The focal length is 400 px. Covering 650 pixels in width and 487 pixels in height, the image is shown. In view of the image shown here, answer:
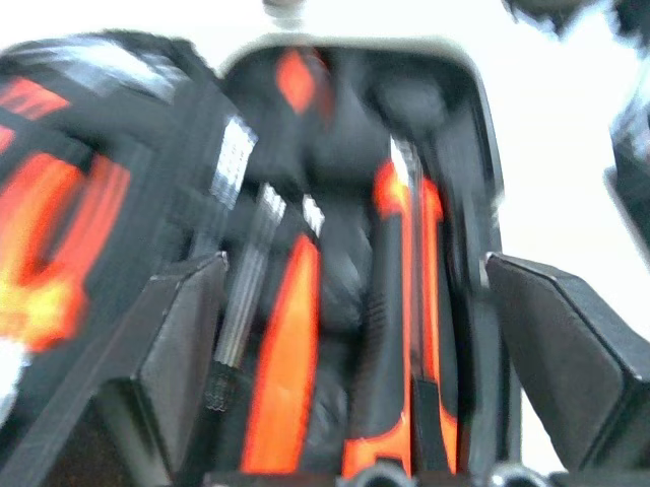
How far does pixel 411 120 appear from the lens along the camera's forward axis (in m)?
0.18

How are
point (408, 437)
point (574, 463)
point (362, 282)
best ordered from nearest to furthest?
point (574, 463) → point (408, 437) → point (362, 282)

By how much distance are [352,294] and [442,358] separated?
37mm

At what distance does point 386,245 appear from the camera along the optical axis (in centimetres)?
14.8

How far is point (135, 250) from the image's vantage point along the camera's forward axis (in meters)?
0.15

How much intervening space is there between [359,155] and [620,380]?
13.2cm

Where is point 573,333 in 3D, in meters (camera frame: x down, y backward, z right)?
(0.015, -0.066, 0.042)

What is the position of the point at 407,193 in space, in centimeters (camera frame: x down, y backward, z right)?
(-2.1, -15.8, 3.3)

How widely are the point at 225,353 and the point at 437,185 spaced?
0.10 m

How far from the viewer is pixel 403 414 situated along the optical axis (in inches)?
4.57

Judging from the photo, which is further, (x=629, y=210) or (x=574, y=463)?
(x=629, y=210)

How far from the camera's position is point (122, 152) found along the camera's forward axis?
0.17 meters

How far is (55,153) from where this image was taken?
177mm

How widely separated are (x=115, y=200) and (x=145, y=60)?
0.295ft

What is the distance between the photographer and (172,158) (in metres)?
0.17

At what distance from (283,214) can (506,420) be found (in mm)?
104

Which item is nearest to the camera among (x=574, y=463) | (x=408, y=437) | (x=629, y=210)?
(x=574, y=463)

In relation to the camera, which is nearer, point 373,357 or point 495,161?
point 373,357

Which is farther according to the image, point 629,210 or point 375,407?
point 629,210

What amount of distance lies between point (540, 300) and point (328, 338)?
77 millimetres

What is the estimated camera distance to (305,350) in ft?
0.43

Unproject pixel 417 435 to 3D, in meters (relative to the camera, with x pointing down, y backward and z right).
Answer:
(0.056, -0.116, 0.027)

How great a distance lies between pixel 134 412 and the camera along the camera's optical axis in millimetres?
59
